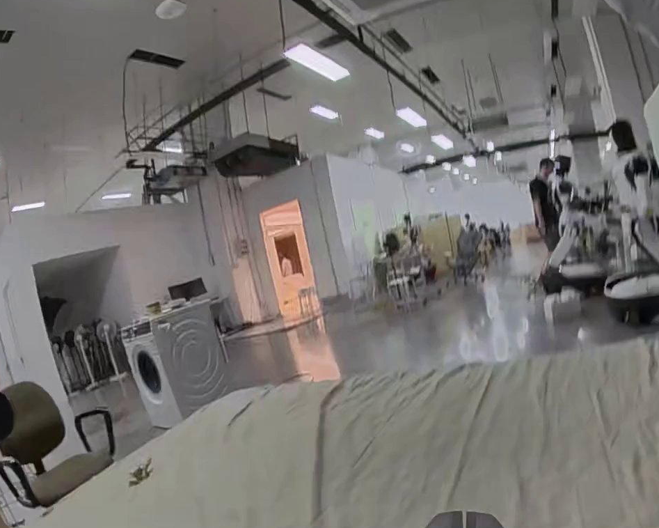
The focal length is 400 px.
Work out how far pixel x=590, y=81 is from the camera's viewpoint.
Pixel x=590, y=81 is at a depth of 18.6 ft.
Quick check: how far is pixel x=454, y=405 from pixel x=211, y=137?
In the real scene, pixel x=454, y=405 and pixel x=211, y=137 are separated by 26.6 ft, point to point.
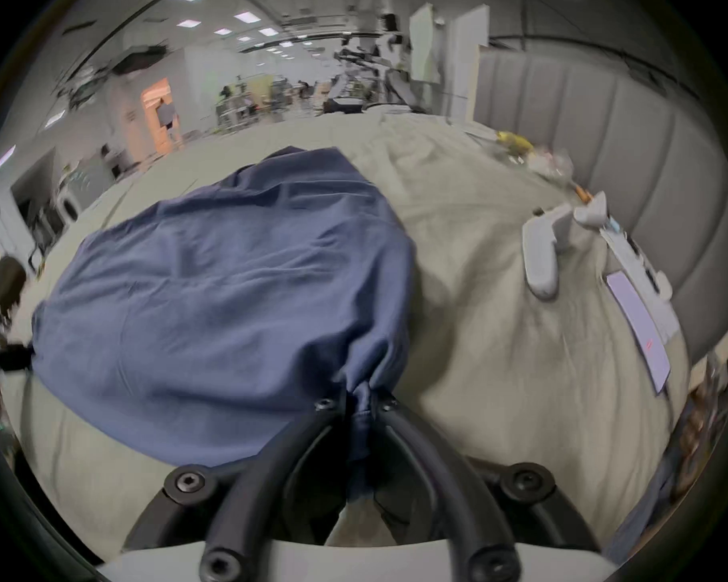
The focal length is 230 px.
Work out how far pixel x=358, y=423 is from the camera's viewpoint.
Pixel x=358, y=423 is at a depth of 0.3 ft.
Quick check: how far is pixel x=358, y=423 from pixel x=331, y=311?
In the real scene, pixel x=358, y=423 and pixel x=331, y=311 are separated by 0.2 ft, point to point.
